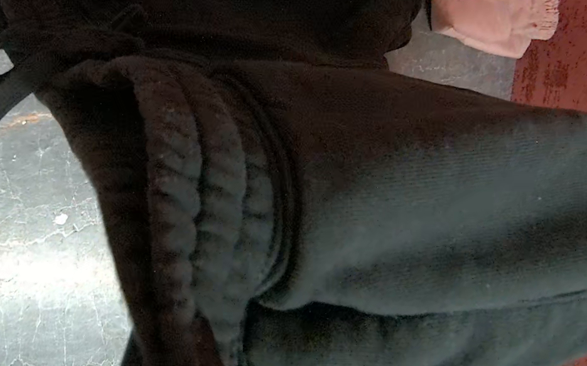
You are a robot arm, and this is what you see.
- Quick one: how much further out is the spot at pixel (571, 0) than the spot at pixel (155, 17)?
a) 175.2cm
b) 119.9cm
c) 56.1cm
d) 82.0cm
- c
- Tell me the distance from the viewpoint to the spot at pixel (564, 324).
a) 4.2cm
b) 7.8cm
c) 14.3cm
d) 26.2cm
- d
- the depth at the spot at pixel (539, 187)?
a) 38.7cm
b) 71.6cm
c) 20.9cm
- c
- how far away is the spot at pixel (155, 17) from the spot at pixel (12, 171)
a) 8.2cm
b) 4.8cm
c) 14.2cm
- c
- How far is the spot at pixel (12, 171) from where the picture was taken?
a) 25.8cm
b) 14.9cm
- a
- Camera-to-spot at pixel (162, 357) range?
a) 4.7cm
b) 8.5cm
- b
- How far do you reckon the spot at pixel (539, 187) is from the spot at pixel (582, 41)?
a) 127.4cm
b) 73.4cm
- b
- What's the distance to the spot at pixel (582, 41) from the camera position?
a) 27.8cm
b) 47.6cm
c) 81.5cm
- c
